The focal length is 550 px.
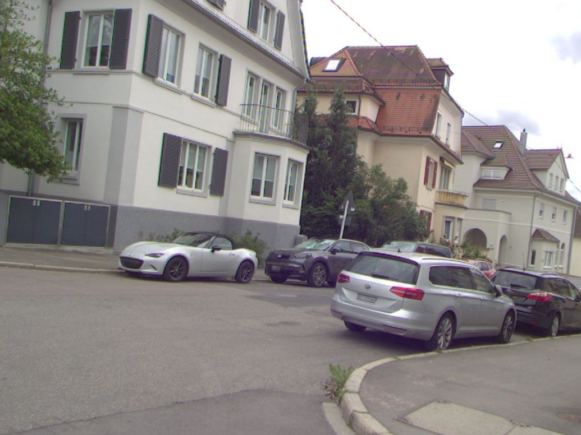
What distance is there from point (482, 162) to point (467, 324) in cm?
4767

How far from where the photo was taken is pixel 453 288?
28.2 ft

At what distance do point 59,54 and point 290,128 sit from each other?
10.3 meters

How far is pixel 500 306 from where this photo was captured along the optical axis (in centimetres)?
1003

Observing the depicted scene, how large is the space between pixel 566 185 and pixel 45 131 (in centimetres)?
5312

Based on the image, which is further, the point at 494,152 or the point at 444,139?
the point at 494,152

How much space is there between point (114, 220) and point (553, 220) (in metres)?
48.5

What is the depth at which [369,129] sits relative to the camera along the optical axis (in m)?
33.0

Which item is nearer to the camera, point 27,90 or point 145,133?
point 27,90

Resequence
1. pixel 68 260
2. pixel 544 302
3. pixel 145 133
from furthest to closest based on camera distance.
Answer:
1. pixel 145 133
2. pixel 68 260
3. pixel 544 302

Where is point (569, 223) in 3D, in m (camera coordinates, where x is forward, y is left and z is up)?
(56.96, -30.04, -0.66)

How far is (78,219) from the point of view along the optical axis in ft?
54.2

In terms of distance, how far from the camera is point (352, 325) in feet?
30.6

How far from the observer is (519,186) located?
162ft

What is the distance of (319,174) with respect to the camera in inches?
1174

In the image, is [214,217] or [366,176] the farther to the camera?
[366,176]

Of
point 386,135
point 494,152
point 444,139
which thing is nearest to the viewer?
point 386,135

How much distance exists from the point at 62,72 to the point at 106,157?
3341 millimetres

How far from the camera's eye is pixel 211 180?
21.2 m

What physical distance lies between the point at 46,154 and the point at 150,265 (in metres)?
4.73

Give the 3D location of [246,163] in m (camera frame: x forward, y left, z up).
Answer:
(22.04, 1.66, 2.02)

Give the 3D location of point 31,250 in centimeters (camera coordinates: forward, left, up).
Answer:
(1563, 691, -86)

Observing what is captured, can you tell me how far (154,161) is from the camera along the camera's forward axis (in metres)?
18.5
